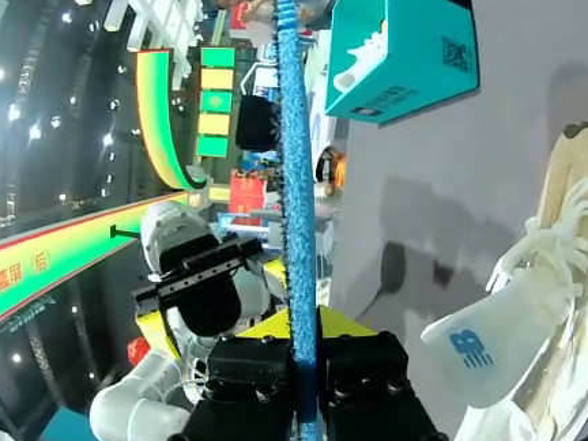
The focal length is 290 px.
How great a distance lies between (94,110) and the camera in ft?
16.95

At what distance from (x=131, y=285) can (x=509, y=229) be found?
790.9cm

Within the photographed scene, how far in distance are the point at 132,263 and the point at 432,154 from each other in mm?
7661

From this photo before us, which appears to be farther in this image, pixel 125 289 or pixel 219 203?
pixel 219 203

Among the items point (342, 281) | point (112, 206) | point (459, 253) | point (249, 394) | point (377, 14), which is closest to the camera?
point (249, 394)

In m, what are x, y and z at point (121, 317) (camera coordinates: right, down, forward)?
(-4.558, 2.629, 6.357)

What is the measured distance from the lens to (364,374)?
71 millimetres

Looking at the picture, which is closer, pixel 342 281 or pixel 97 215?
pixel 342 281

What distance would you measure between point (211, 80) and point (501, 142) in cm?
795.7

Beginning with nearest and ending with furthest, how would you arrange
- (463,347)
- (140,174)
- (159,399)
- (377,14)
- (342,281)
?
1. (463,347)
2. (159,399)
3. (377,14)
4. (342,281)
5. (140,174)

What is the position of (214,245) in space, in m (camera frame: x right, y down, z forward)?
(-0.083, 0.027, 0.292)

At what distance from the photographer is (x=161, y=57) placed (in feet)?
19.71

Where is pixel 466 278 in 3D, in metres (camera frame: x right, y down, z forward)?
(0.217, 0.077, 0.315)

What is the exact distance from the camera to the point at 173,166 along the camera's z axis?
7.38 metres

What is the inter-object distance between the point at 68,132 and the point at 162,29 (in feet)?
13.19

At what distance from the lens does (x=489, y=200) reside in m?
0.28

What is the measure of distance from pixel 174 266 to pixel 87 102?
6.98 metres

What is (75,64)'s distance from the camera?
4.10 meters

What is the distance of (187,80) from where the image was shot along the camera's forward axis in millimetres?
6926

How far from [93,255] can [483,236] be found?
6816 millimetres

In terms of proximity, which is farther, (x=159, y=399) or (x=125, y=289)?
(x=125, y=289)

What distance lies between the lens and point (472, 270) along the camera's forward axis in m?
0.30

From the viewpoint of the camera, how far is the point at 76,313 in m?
4.87
